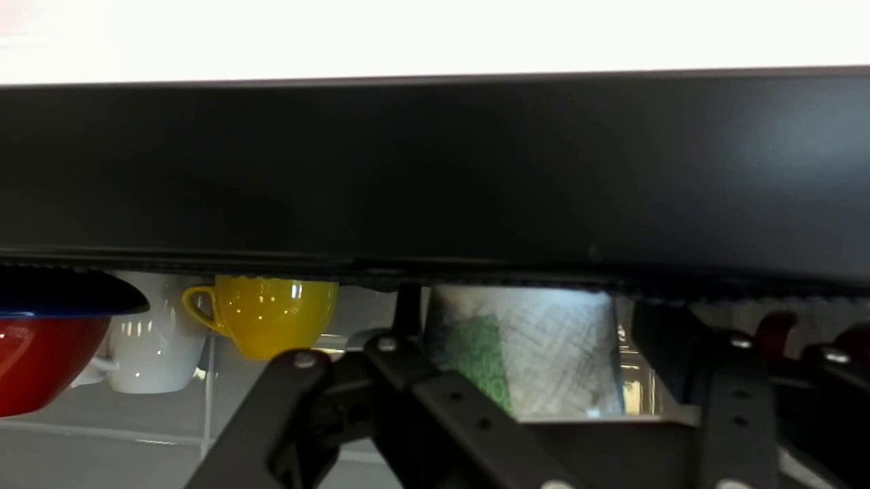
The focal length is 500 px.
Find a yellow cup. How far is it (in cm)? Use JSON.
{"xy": [276, 312], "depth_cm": 38.3}
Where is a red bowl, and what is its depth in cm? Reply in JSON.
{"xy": [47, 359], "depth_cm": 24.0}
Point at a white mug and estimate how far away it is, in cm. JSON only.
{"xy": [153, 346], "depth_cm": 41.3}
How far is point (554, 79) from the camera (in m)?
0.121
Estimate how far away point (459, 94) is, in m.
0.125
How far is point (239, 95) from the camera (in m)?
0.135
